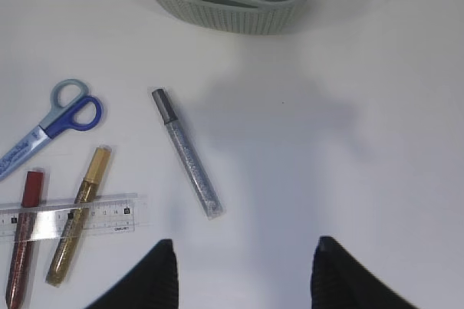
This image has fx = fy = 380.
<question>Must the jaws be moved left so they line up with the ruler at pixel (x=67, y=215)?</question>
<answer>Yes.</answer>
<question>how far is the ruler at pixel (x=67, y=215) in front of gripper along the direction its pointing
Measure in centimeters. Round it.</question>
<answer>Along where the gripper points, the separation between its tips and the ruler at pixel (x=67, y=215) is 20 cm.</answer>
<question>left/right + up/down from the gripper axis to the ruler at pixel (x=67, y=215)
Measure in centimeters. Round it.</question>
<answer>To line the gripper up with the ruler at pixel (x=67, y=215) in its own frame, it should move 15 cm left and 11 cm down.</answer>
